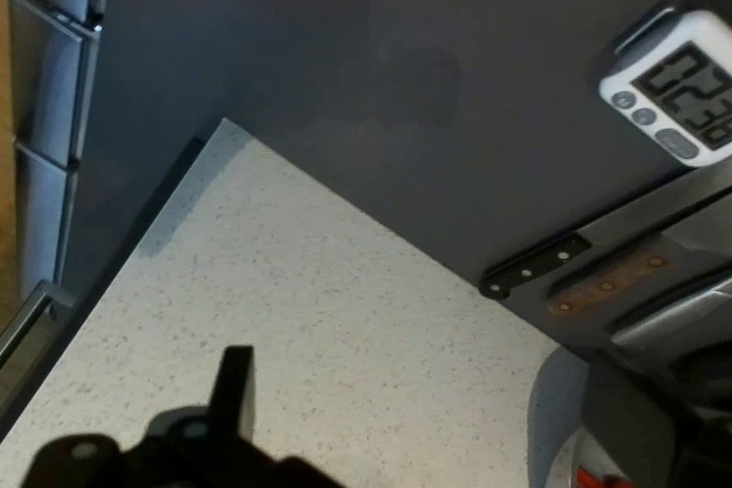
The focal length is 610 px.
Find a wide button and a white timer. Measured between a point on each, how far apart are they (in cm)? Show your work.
Wide button: pixel (676, 143), depth ≈ 33.3 cm
White timer: pixel (694, 86), depth ≈ 30.9 cm
Offset across the image ≈ 2.3 cm
Depth offset = 33.3 − 30.9 = 2.4 cm
Distance = √(offset across the image² + depth offset²) = √(2.3² + 2.4²) = 3.3 cm
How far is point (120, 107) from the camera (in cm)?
55.7
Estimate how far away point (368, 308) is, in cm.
49.9
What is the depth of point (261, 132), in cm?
50.1
